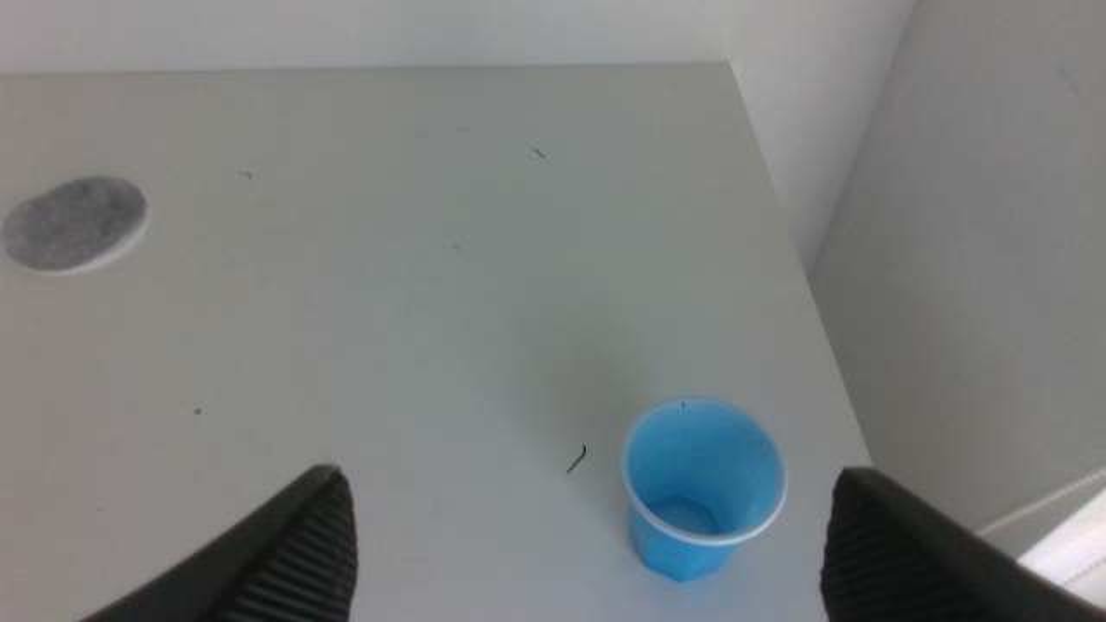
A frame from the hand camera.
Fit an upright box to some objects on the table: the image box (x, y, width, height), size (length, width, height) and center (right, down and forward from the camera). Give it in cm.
- blue plastic cup: [622, 397, 164, 184]; [6.6, 6.6, 7.5]; [6.4, 9.1, 36.3] cm

